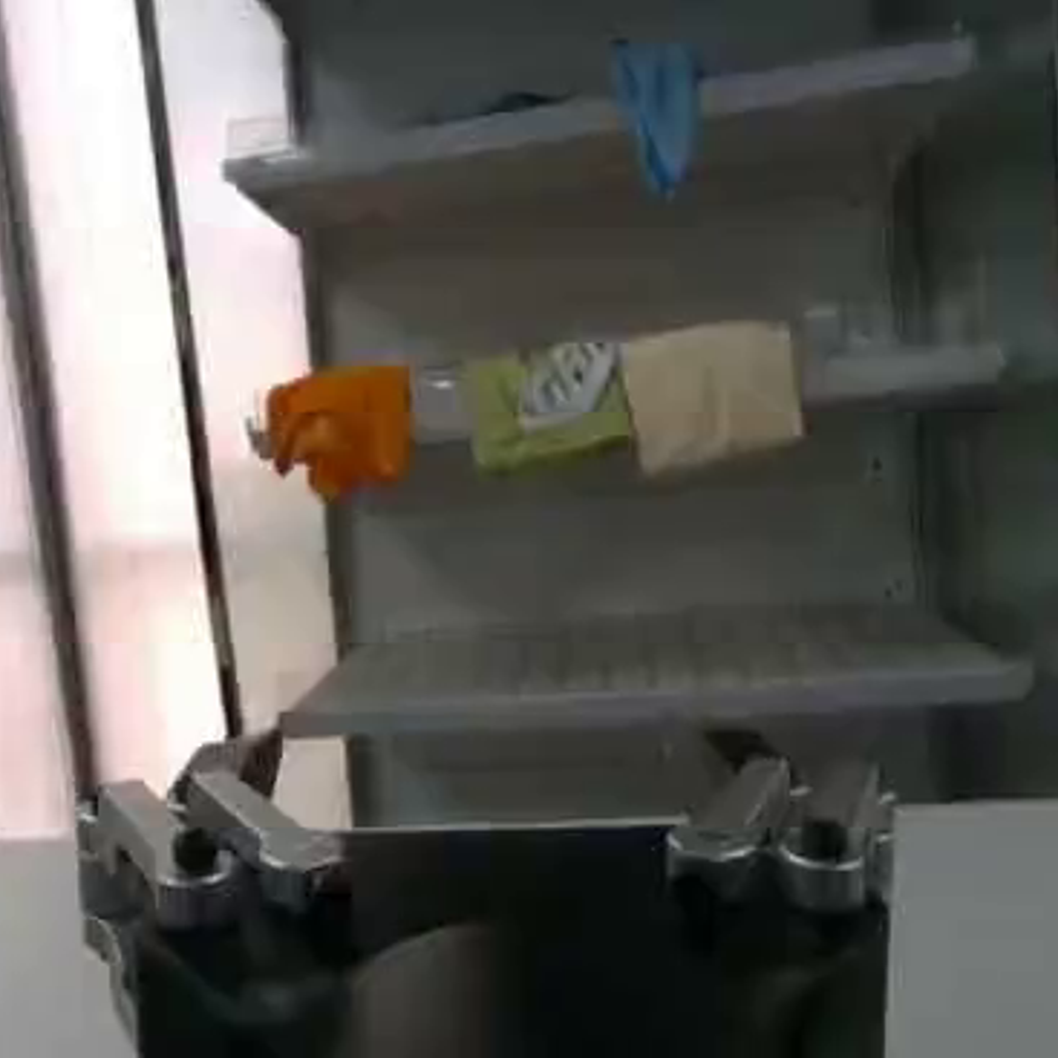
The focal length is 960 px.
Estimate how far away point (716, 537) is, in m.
1.497
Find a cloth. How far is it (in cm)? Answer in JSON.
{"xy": [710, 373], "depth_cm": 111.6}
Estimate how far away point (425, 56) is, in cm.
154.8
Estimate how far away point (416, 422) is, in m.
1.198
